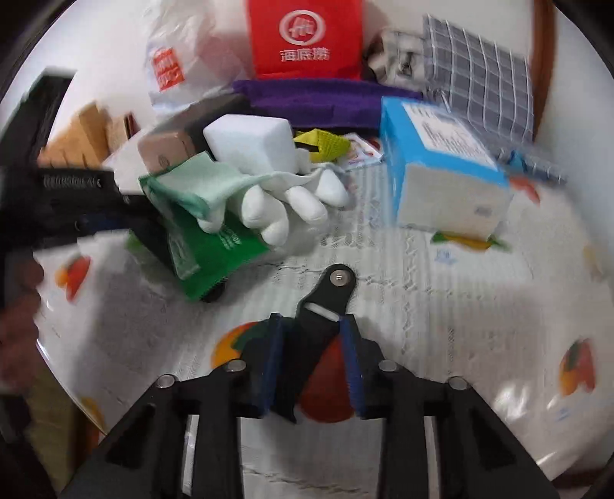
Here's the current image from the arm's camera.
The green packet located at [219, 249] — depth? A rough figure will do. about 13 cm
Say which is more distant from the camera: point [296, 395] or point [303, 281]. point [303, 281]
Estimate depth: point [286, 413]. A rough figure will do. about 10 cm
